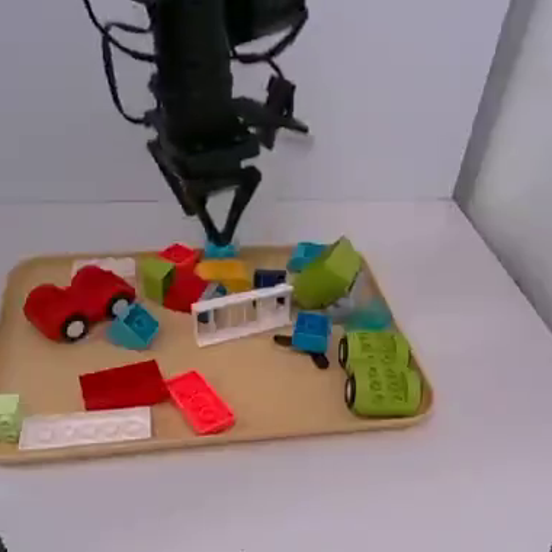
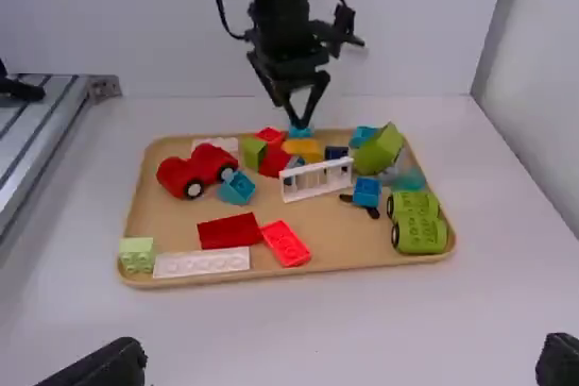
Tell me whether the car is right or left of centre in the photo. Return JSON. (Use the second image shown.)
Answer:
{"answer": "left"}
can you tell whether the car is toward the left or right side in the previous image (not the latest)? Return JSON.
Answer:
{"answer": "left"}
